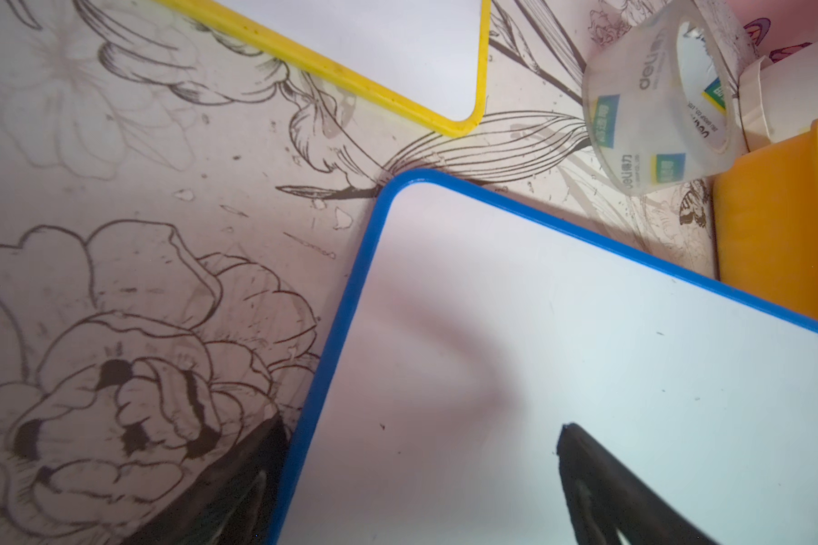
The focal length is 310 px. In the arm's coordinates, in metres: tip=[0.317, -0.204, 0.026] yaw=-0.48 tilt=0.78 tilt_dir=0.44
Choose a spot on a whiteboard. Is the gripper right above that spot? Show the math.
Whiteboard: at (510, 326)
Spot straight below the gripper: (402, 425)
Gap right in the image ≈ 0.044 m
Gap up in the image ≈ 0.031 m
Image right, in the arm's axes = (cos(yaw), sin(yaw)) = (cos(-0.48), sin(-0.48)) = (0.887, -0.462)
Image up, in the arm's axes = (-sin(yaw), cos(yaw)) = (0.462, 0.887)
Move = gap right × image right + gap up × image up = 0.044 × (0.887, -0.462) + 0.031 × (0.462, 0.887) = (0.053, 0.007) m
Goal = tip + move = (0.317, -0.204) + (0.053, 0.007) = (0.370, -0.197) m
Length of the move = √(0.053² + 0.007²) = 0.053 m
Lined up (within 0.02 m)? 0.053 ≥ 0.02, so no
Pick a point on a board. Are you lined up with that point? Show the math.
Board: at (404, 52)
Spot straight below the gripper: (402, 425)
Gap right in the image ≈ 0.000 m
Gap up in the image ≈ 0.136 m
Image right, in the arm's axes = (cos(yaw), sin(yaw)) = (cos(-0.48), sin(-0.48)) = (0.887, -0.462)
Image up, in the arm's axes = (-sin(yaw), cos(yaw)) = (0.462, 0.887)
Move = gap right × image right + gap up × image up = 0.000 × (0.887, -0.462) + 0.136 × (0.462, 0.887) = (0.063, 0.121) m
Goal = tip + move = (0.317, -0.204) + (0.063, 0.121) = (0.380, -0.083) m
Length of the move = √(0.063² + 0.121²) = 0.136 m
Lined up (within 0.02 m)? 0.136 ≥ 0.02, so no
